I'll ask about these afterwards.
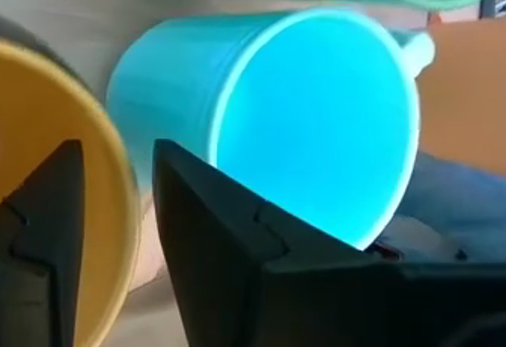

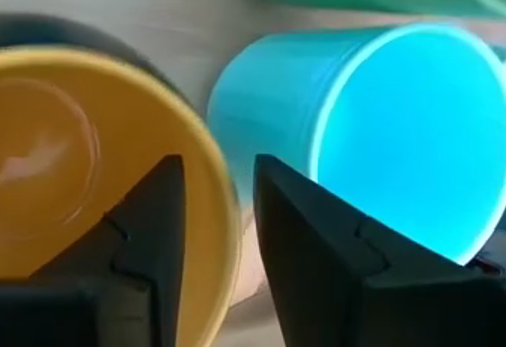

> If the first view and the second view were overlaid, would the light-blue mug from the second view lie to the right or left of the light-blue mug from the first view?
right
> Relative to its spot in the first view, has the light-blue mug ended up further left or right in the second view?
right
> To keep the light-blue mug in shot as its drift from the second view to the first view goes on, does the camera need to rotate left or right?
left
